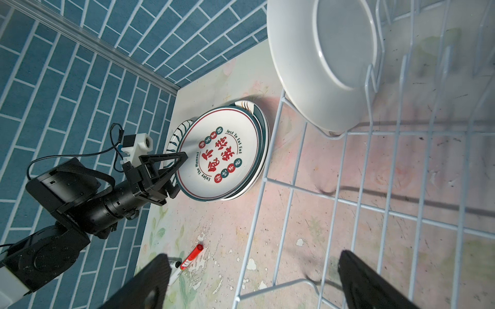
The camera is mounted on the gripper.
TCP approach offset of the plate at x=220, y=143 ... 12.5 inches
left or right from the gripper to the plate at x=220, y=143 ... left
